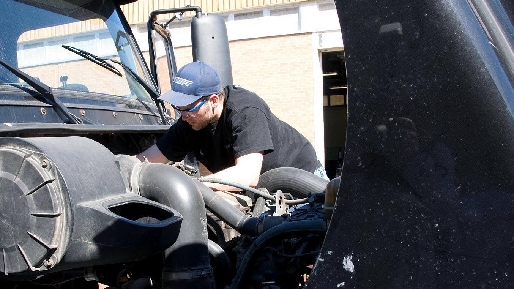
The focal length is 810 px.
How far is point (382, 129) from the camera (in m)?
1.665
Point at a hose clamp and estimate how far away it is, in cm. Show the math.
Position in the image: (187, 274)
Edges: (162, 277), (212, 273)
Apparent size = √((212 − 162)² + (277 − 273)²) = 50 px
Physical size ≈ 14.3 cm
Distance from the camera = focal length × physical size / apparent size = 810 × 14.3 / 50 = 231.7 cm
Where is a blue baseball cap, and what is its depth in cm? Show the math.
Position in the image: (193, 84)
Edges: (160, 99), (216, 71)
Apparent size = √((216 − 160)² + (99 − 71)²) = 63 px
Physical size ≈ 24.0 cm
Distance from the camera = focal length × physical size / apparent size = 810 × 24.0 / 63 = 308.6 cm
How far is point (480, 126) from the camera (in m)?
1.614
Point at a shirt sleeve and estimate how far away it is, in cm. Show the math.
Position in the image: (250, 132)
Edges: (247, 107), (253, 152)
Apparent size = √((253 − 247)² + (152 − 107)²) = 45 px
Physical size ≈ 17.2 cm
Distance from the camera = focal length × physical size / apparent size = 810 × 17.2 / 45 = 309.6 cm
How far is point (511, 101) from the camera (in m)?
1.607
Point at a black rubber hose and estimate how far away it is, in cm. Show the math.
Position in the image: (292, 181)
Edges: (258, 178), (326, 185)
Apparent size = √((326 − 258)² + (185 − 178)²) = 68 px
Physical size ≈ 25.3 cm
Distance from the camera = focal length × physical size / apparent size = 810 × 25.3 / 68 = 301.4 cm
